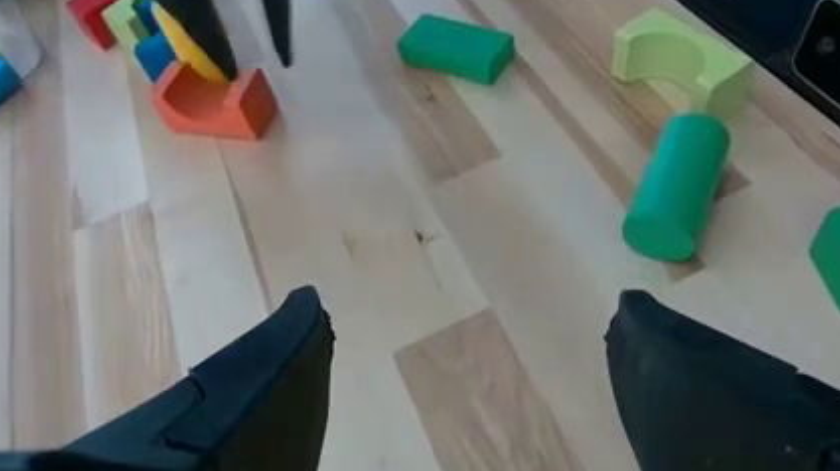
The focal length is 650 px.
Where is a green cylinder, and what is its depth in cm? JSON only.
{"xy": [667, 214], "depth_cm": 25.7}
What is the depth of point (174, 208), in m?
0.345
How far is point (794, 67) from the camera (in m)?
0.307
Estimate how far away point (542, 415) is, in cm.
24.4
